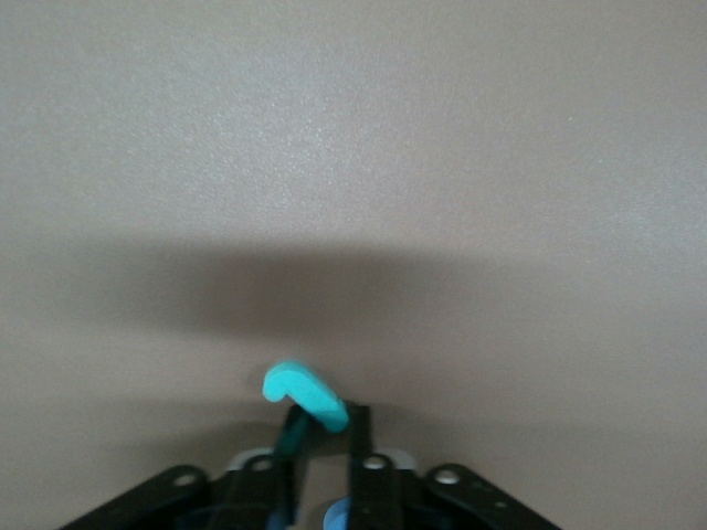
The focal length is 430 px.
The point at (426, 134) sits 6.0 inches from the camera.
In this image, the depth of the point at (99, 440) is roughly 5.9 inches.
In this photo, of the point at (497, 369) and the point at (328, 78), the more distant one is the point at (497, 369).
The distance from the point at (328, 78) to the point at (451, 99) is 1.7 inches.
